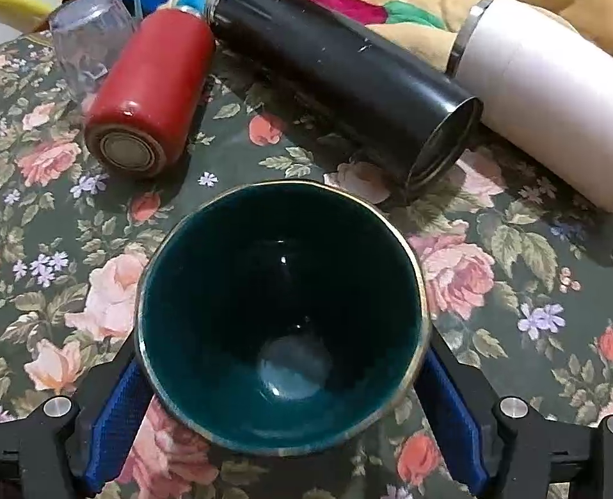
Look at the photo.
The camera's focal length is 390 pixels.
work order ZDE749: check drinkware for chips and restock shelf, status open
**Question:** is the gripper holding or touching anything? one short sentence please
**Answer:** it's got a dark teal bowl or cup between its fingers.

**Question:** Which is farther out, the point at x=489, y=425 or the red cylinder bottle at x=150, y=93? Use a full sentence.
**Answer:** Looking at the point at x=489, y=425 and the red cylinder bottle at x=150, y=93, the one further back is the red cylinder bottle at x=150, y=93.

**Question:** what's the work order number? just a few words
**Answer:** work order ZDE749

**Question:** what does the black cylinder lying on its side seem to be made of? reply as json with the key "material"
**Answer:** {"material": "metal"}

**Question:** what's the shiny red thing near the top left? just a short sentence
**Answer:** it looks like a bottle lying on its side.

